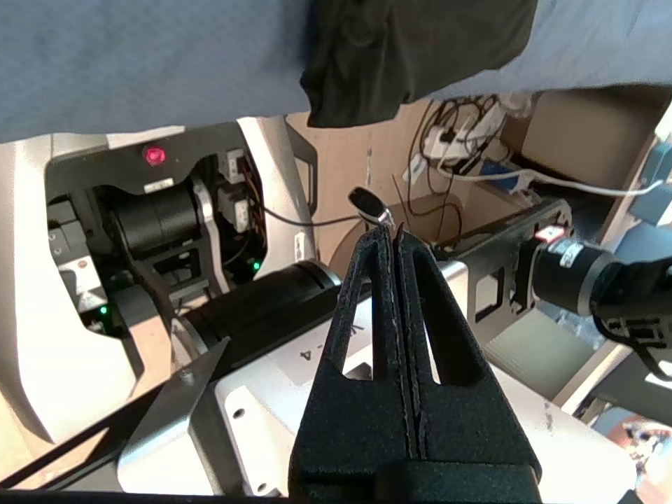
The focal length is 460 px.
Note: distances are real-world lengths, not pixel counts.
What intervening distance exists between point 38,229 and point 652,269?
705 millimetres

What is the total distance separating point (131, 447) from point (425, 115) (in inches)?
45.90

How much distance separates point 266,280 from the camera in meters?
0.51

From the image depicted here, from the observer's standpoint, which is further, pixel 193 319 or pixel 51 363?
pixel 51 363

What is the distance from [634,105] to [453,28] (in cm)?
114.7

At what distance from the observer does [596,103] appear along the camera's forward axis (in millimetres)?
1299

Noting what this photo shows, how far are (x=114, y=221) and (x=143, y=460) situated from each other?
458 mm

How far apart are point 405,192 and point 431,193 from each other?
14.4 cm

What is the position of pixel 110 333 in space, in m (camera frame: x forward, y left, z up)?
(0.757, 0.366, -0.133)

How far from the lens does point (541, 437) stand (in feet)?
0.92

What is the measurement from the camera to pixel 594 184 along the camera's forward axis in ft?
4.41

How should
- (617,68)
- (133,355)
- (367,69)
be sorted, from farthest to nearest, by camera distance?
1. (133,355)
2. (617,68)
3. (367,69)

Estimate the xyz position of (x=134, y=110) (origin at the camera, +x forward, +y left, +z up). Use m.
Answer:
(0.294, 0.126, 0.089)

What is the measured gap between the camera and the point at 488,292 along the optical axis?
53.9cm

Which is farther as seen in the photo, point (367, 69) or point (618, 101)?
point (618, 101)

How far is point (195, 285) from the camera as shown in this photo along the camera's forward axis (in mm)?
795

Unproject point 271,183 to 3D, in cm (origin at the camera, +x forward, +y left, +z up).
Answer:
(78.5, 10.6, 11.7)

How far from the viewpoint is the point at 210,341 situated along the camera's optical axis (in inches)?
17.59

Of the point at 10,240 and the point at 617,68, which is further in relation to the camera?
the point at 617,68

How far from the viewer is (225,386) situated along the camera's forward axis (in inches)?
14.09

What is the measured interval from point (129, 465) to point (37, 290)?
407mm

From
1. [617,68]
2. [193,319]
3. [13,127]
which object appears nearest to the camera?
[13,127]

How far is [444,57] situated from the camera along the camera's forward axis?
1.191ft
